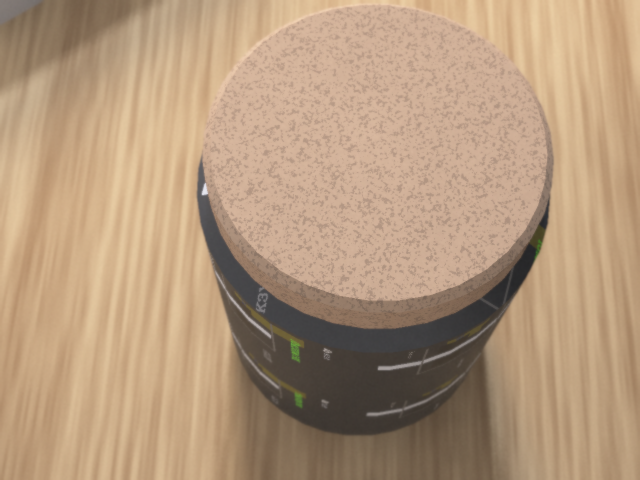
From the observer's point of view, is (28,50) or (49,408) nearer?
(49,408)

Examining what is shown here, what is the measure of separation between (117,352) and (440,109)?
15.8 centimetres

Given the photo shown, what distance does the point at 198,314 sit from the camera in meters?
0.32

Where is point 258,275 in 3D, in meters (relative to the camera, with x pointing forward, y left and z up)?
(0.199, 0.014, -0.008)

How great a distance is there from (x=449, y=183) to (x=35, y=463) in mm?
178

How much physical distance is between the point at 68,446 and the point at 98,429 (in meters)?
0.01

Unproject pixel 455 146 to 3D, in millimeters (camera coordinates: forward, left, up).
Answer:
(204, -31, 21)

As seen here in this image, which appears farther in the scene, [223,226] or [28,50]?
[28,50]

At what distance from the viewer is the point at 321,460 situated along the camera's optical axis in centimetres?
29.8

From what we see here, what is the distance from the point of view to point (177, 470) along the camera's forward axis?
0.30m

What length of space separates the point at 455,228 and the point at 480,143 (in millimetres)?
22

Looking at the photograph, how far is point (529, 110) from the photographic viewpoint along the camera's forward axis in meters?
0.21

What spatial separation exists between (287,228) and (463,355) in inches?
2.65

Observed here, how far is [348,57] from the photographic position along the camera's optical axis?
0.701 feet

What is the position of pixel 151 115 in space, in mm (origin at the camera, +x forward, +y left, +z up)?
(349, 65, 48)

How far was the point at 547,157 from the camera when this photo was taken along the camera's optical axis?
203mm

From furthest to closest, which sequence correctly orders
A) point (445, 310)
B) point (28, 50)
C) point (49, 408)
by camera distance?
point (28, 50), point (49, 408), point (445, 310)

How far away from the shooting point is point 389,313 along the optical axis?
0.628 feet

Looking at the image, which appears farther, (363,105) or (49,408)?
(49,408)

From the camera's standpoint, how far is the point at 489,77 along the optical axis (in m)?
0.21

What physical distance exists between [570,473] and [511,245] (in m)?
0.13

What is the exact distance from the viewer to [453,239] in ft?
0.64

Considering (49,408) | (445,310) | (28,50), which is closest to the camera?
(445,310)
